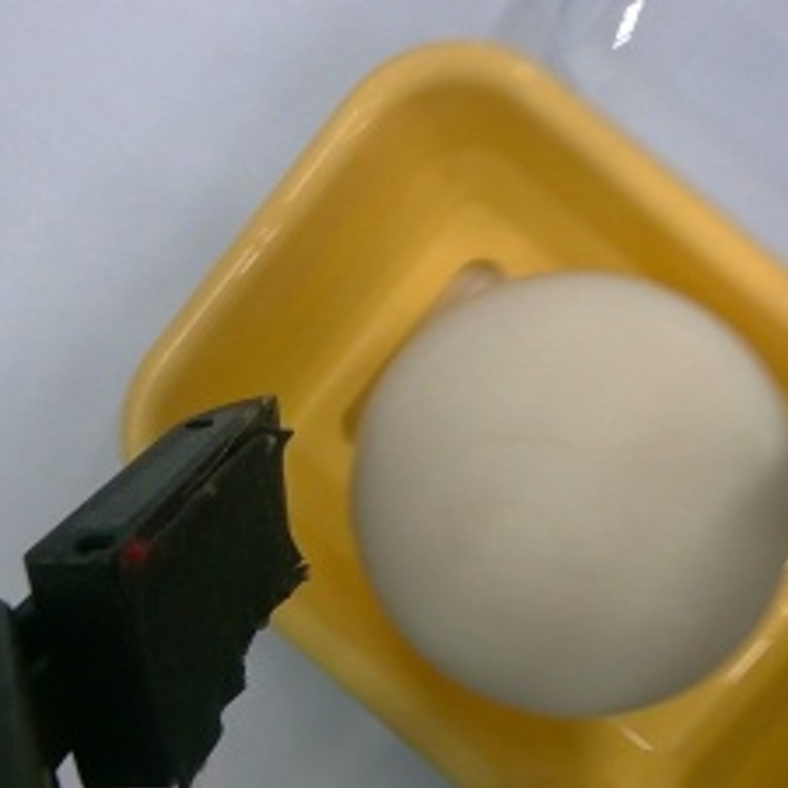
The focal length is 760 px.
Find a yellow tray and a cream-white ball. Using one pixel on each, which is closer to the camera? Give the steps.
Yellow tray: pixel (464, 166), depth ≈ 13.1 cm
Cream-white ball: pixel (576, 481), depth ≈ 8.8 cm
Comparison: 8.8 < 13.1
Answer: cream-white ball
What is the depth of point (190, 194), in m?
0.156
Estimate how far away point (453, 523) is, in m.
0.090
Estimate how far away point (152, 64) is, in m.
0.155
